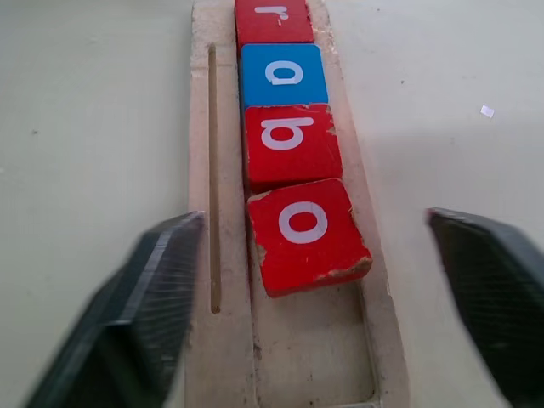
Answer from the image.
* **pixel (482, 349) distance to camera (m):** 0.07
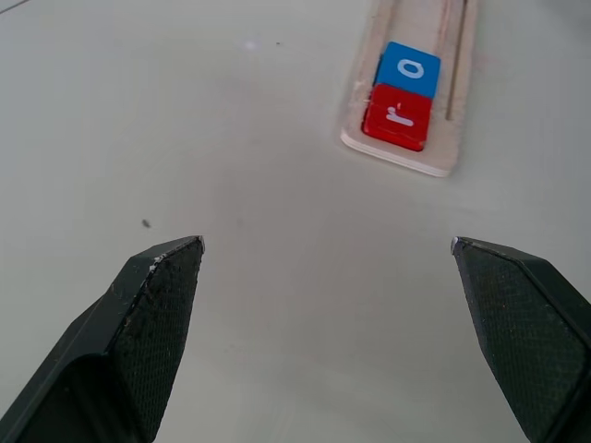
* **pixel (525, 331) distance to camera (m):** 0.07
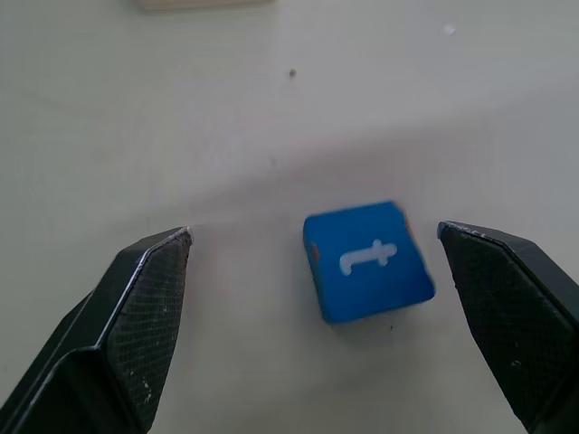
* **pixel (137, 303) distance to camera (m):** 0.07
